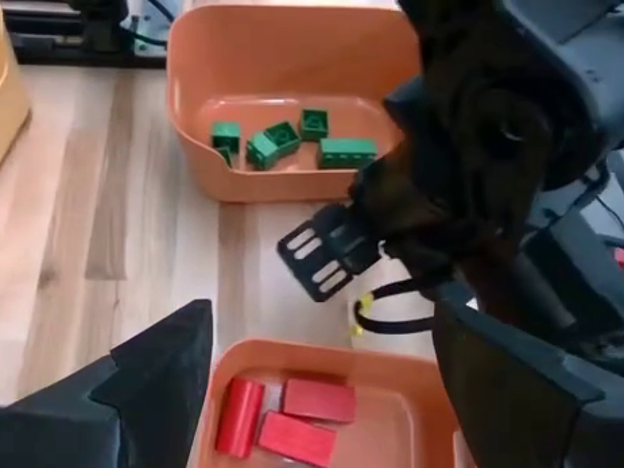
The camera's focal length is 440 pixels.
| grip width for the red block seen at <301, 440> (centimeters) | 3 |
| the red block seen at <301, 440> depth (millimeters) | 358 |
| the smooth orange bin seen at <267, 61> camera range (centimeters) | 51 |
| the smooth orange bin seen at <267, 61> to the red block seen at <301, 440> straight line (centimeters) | 40 |
